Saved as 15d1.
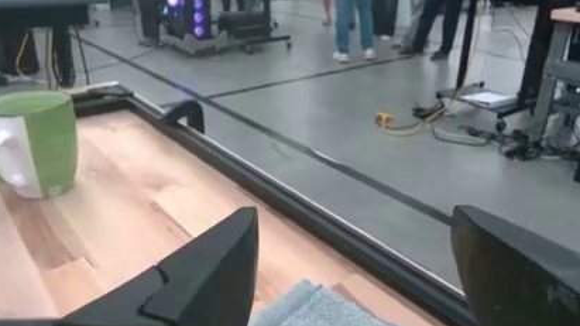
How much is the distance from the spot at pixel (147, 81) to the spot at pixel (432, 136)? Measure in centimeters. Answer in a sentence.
The distance separating the spot at pixel (147, 81) and the spot at pixel (432, 136) is roughly 248 centimeters.

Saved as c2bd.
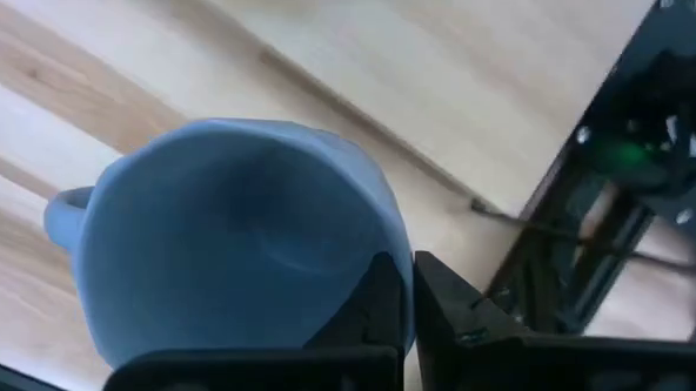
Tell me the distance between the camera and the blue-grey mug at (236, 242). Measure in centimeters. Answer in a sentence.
The distance between the camera and the blue-grey mug at (236, 242) comes out to 16 centimeters.

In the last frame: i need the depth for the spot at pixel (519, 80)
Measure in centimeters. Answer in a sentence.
From where the picture was taken, the spot at pixel (519, 80) is about 21 centimeters away.

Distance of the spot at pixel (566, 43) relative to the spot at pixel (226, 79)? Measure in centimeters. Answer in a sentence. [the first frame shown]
The spot at pixel (226, 79) and the spot at pixel (566, 43) sit about 267 centimeters from each other.

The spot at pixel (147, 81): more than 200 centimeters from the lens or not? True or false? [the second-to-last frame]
True.

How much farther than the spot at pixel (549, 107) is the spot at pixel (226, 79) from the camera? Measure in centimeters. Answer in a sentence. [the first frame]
The extra depth of the spot at pixel (226, 79) over the spot at pixel (549, 107) is 136 centimeters.

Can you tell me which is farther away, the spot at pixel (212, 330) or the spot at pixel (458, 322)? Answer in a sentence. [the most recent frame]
Ranking the spot at pixel (212, 330) and the spot at pixel (458, 322) by depth, the farther comes out as the spot at pixel (212, 330).

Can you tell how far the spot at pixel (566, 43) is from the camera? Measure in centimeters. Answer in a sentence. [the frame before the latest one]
Along the camera's viewing axis, the spot at pixel (566, 43) is 260 centimeters out.

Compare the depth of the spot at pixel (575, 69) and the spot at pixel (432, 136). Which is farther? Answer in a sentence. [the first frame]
Out of the spot at pixel (575, 69) and the spot at pixel (432, 136), the one further from the camera is the spot at pixel (432, 136).

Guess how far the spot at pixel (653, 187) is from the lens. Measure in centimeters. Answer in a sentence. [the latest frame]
The distance between the camera and the spot at pixel (653, 187) comes out to 26 centimeters.

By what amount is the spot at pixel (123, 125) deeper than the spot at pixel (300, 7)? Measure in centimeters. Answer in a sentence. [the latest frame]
The depth of the spot at pixel (123, 125) exceeds that of the spot at pixel (300, 7) by 3 centimeters.

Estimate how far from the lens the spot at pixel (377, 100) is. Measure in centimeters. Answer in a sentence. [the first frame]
The camera sees the spot at pixel (377, 100) at a depth of 363 centimeters.

